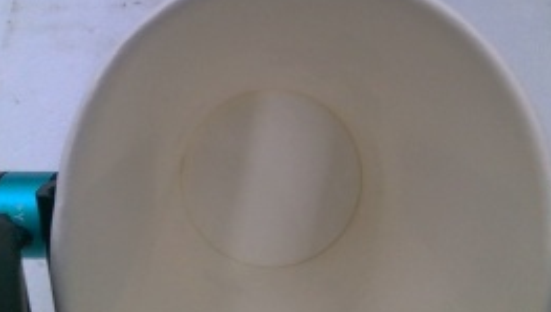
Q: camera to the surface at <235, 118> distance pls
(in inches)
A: 4.5 inches
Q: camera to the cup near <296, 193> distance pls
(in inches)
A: 4.7 inches
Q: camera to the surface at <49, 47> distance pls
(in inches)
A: 8.1 inches
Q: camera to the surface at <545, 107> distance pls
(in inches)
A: 8.2 inches
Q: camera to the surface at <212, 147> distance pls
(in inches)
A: 4.6 inches
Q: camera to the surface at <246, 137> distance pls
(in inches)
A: 4.6 inches
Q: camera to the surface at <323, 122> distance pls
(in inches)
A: 4.5 inches
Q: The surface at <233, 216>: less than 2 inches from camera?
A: Nope
